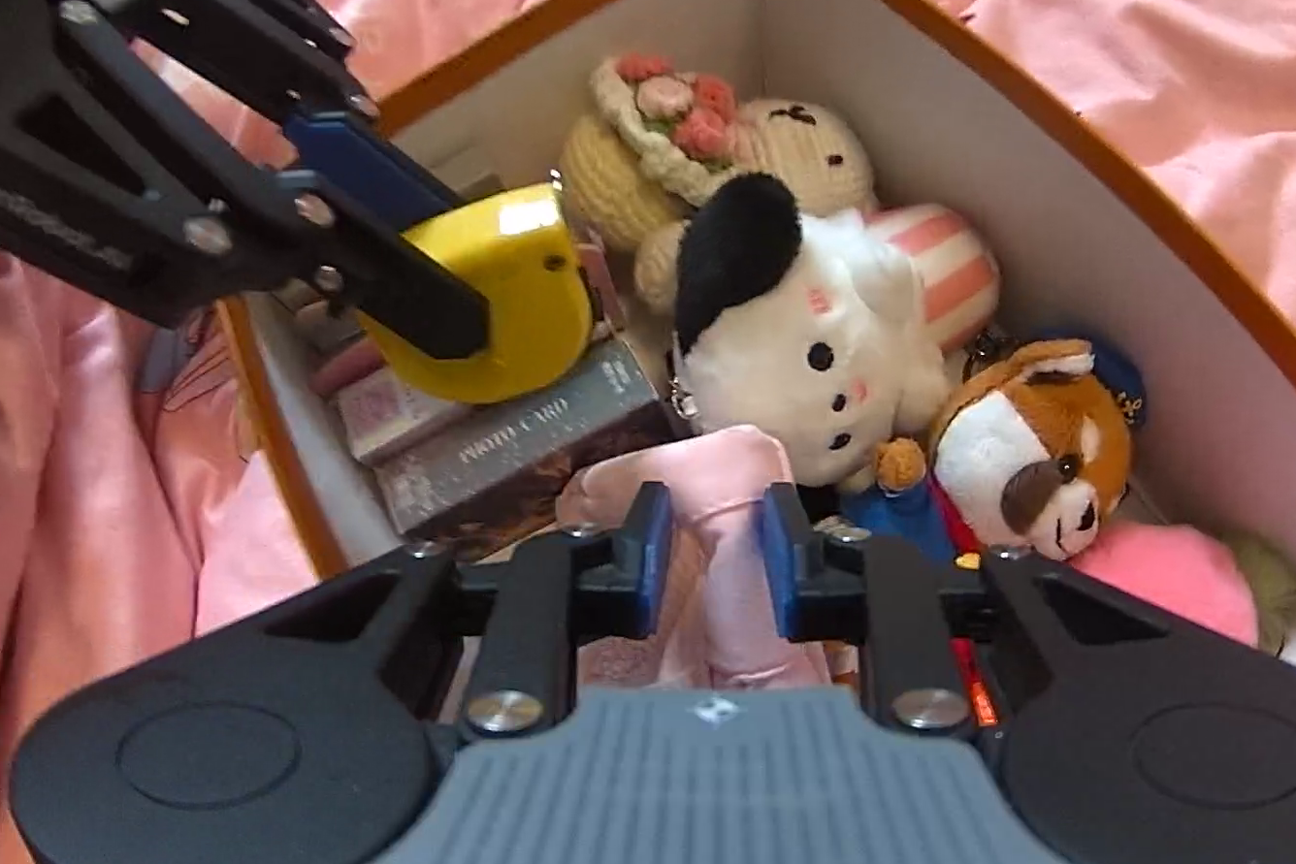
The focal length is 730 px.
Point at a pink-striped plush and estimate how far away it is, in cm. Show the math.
Pixel: (936, 257)
Edge pixels: (909, 206), (982, 328)
Size in pixels = √((982 - 909)² + (328 - 206)²) = 142 px
Actual size ≈ 4.7 cm
Distance from the camera = focal length × actual size / size in pixels = 730 × 4.7 / 142 = 24.2 cm
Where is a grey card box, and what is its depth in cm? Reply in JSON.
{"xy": [529, 451], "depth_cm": 20.5}
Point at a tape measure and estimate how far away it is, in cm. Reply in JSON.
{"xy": [509, 296], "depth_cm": 15.7}
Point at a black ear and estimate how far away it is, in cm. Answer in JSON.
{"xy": [742, 254], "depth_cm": 19.7}
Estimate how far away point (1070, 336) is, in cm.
22.2
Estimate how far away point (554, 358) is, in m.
0.172
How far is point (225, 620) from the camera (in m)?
0.209
